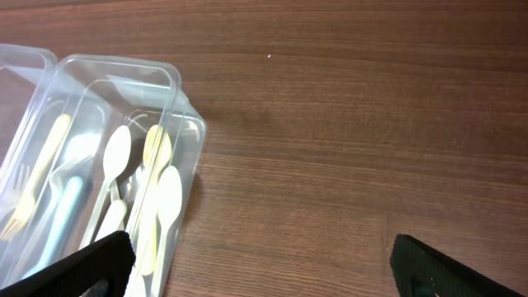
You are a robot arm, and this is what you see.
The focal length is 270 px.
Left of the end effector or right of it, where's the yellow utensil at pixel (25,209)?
left
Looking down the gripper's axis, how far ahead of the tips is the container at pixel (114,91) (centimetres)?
22.3
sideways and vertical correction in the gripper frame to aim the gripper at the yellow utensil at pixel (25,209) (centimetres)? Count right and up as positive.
-28.4, -12.8
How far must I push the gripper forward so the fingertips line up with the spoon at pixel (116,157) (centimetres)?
19.9
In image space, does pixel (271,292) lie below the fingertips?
yes
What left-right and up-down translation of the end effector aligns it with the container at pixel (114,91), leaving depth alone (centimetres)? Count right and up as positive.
-16.6, +0.4
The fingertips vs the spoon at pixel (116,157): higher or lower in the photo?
lower
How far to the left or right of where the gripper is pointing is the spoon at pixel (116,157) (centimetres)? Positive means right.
-16.7
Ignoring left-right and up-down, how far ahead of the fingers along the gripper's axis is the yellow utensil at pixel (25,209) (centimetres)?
18.4
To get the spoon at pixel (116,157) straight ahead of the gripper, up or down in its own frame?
down
